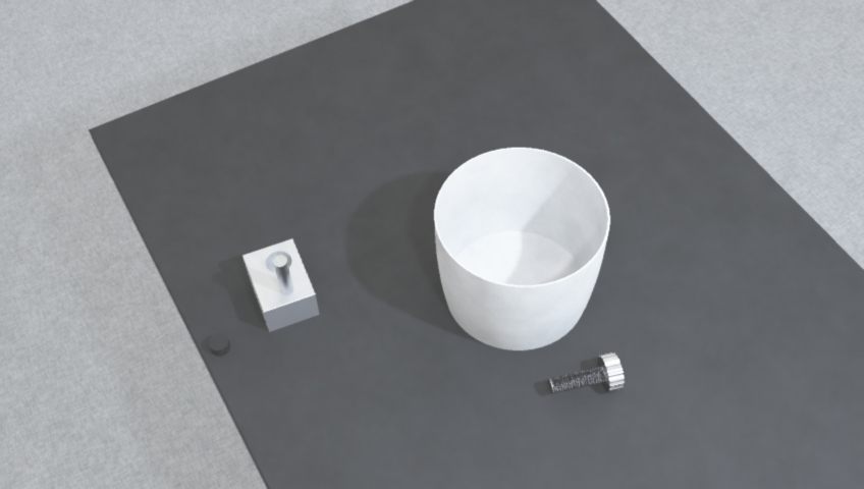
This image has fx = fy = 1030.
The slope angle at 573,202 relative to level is 87°.
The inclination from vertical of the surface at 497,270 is 90°.
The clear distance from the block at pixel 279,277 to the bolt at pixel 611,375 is 26.0 centimeters.
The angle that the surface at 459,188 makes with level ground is 89°.
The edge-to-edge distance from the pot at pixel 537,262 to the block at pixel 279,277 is 13.4 centimeters.
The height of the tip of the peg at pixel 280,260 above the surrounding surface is 5.4 centimeters.
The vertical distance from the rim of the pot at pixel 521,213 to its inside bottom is 13.4 centimeters.
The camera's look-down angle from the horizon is 54°.
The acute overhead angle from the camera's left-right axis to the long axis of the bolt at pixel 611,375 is 13°.
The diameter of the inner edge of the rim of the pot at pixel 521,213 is 17.2 centimeters.
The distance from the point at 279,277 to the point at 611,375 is 35.4 centimeters.
